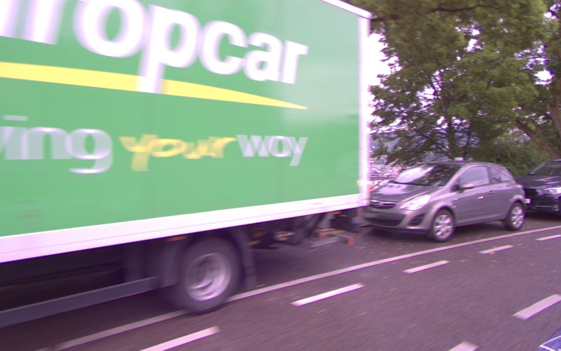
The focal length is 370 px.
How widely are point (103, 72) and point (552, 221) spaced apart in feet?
34.3

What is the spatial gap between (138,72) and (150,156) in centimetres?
65

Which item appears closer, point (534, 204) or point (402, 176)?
point (402, 176)

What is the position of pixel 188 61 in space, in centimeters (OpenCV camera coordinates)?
(-81, -97, 321)

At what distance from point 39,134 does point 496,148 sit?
18.0m

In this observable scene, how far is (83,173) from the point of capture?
2.64 metres

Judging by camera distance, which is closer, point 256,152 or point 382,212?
point 256,152

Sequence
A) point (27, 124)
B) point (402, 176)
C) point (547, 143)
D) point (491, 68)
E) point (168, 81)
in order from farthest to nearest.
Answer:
point (547, 143) → point (491, 68) → point (402, 176) → point (168, 81) → point (27, 124)

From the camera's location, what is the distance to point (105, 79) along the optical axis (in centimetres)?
274

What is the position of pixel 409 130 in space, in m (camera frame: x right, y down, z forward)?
(5.90, -1.99, 17.45)

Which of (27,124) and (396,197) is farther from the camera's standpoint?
(396,197)

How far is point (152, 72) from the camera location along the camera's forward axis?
299cm

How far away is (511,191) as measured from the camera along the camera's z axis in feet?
27.0

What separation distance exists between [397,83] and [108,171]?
1692cm

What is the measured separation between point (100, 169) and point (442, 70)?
14384mm

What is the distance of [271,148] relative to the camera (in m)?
3.90

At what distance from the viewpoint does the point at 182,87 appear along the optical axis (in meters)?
3.18

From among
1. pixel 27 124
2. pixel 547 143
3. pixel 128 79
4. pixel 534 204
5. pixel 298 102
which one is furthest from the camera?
pixel 547 143

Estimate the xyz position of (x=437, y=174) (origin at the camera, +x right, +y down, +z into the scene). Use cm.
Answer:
(374, -4, 923)

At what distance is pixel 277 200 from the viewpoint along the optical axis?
3979 mm

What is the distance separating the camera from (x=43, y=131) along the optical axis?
96.6 inches

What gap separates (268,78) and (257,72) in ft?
0.51

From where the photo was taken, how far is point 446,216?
716cm
